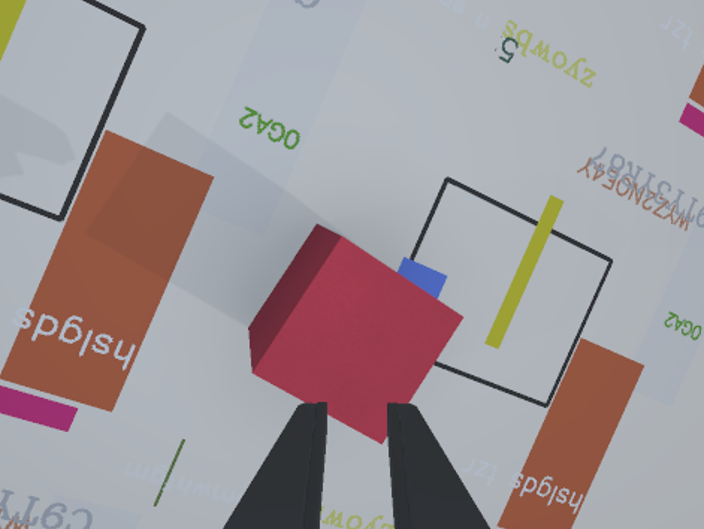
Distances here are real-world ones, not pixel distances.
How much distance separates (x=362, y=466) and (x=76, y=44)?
0.523 feet

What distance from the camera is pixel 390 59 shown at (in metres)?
0.16

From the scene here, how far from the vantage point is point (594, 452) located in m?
0.20

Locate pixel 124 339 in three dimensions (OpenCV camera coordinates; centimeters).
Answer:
(-6.9, 2.3, 15.1)

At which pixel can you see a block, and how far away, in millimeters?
(349, 333), 125 millimeters

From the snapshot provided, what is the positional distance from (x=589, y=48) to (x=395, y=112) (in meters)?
0.07

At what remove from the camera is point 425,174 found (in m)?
0.16

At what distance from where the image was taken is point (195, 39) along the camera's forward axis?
0.466ft

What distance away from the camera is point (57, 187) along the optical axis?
0.14 meters

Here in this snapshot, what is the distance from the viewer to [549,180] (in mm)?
175

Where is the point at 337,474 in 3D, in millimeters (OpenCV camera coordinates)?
(-5, 72, 174)

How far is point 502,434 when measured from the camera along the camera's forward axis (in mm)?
187

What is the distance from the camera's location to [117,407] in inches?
6.07
